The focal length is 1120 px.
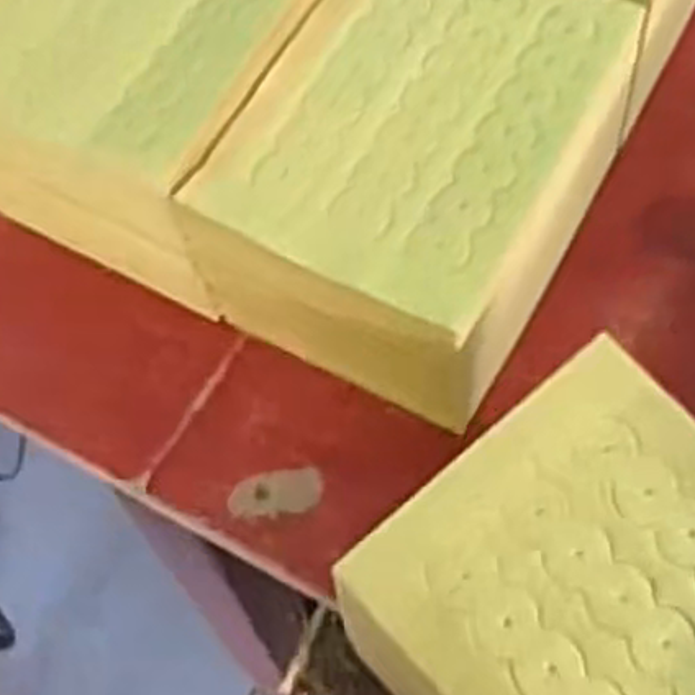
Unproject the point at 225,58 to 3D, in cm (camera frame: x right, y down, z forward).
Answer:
(-4.5, -10.7, 42.0)

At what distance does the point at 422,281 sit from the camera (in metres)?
0.383

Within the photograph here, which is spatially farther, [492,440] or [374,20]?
[374,20]

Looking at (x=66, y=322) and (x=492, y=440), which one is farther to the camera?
(x=66, y=322)

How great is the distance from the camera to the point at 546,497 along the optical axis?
345mm

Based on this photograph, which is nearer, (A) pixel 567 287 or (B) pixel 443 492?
(B) pixel 443 492

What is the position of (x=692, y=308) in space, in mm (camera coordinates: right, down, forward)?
(153, -17, 486)

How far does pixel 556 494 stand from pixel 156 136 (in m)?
0.189

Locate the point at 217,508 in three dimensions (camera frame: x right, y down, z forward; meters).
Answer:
(-0.052, 0.065, 0.457)

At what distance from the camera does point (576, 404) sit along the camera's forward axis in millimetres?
356

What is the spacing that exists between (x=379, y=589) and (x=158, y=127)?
0.607 ft

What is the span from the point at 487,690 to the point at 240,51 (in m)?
0.246

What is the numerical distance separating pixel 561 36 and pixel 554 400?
0.501 ft

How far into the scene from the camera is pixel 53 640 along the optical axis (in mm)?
1257

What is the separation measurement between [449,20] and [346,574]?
21.9cm

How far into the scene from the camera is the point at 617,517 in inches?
13.51

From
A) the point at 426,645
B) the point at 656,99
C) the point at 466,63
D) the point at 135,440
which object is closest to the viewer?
the point at 426,645

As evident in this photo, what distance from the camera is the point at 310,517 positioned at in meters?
0.456

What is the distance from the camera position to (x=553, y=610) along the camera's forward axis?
0.329 metres

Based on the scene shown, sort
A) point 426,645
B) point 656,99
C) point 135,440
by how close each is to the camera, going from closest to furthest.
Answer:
point 426,645 → point 135,440 → point 656,99

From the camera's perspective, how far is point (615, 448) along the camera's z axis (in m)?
0.352

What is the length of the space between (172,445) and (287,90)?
15.4cm

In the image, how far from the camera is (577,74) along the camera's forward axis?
416mm
